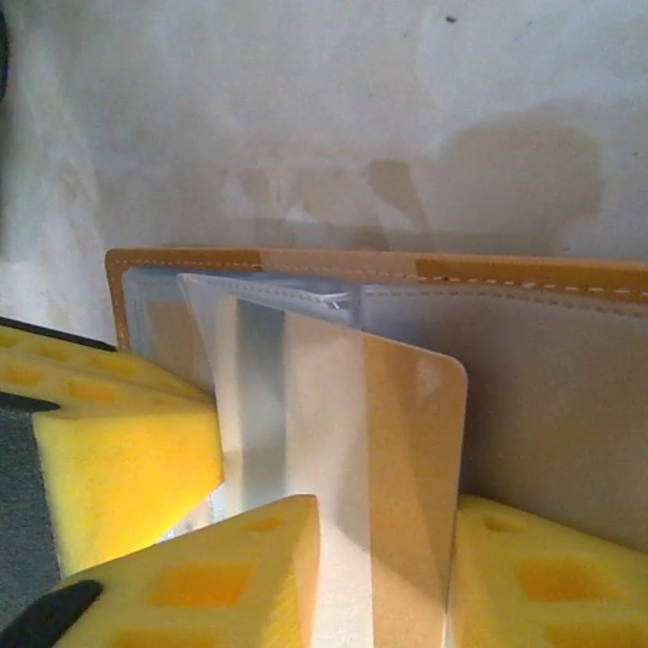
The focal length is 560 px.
Question: Fingertips to the card seen at 408,408, what's the distance?
A. 2.0 in
B. 0.5 in
C. 0.2 in
D. 1.0 in
Answer: D

